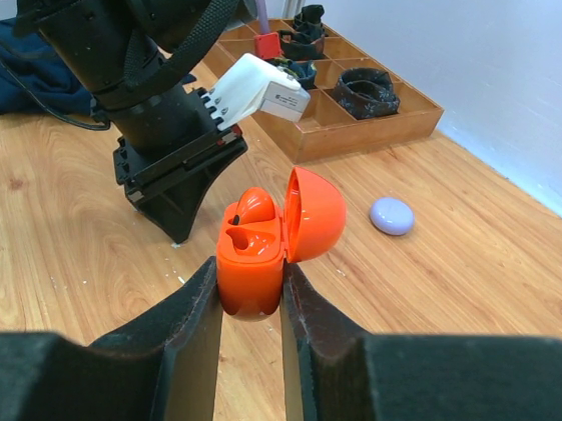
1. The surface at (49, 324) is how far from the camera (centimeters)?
around 28.4 cm
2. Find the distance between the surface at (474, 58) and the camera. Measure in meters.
around 0.601 m
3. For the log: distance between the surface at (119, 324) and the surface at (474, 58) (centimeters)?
around 61.0 cm
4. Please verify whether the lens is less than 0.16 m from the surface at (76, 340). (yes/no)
no
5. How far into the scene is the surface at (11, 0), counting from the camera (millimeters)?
around 565 mm
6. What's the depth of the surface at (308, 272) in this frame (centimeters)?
around 37.3 cm
